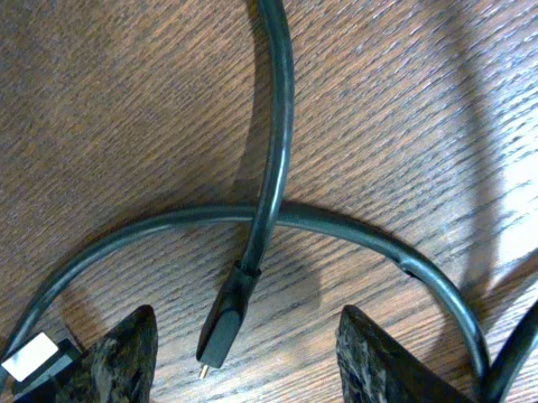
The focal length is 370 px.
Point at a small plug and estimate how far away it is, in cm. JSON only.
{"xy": [220, 329], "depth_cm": 9.8}
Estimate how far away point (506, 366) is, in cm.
10.1
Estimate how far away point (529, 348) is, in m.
0.10
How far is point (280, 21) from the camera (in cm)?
8.3
